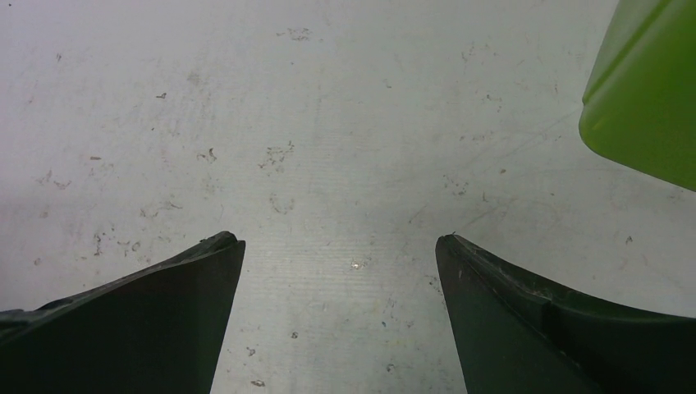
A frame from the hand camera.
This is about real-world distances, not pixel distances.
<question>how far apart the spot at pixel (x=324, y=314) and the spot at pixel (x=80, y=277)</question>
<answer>0.228 m</answer>
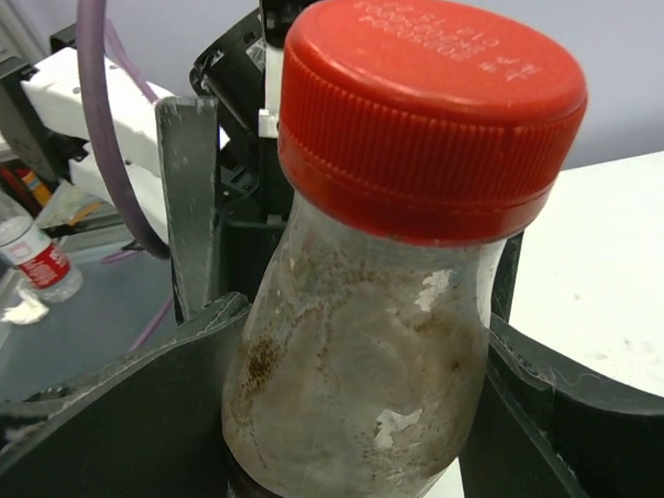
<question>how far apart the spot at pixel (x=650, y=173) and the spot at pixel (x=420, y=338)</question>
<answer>0.700 m</answer>
